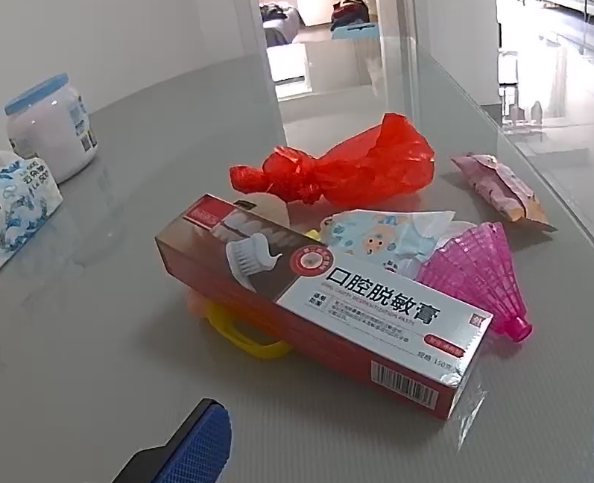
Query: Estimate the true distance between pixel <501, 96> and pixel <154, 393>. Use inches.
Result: 110.6 inches
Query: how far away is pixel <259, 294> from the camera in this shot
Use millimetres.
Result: 249 millimetres
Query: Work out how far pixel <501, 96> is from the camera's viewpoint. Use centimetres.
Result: 254.0 centimetres
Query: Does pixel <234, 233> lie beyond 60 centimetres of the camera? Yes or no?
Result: No
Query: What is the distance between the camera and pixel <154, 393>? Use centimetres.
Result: 28.6 centimetres
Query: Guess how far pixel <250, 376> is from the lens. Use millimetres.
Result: 279 millimetres
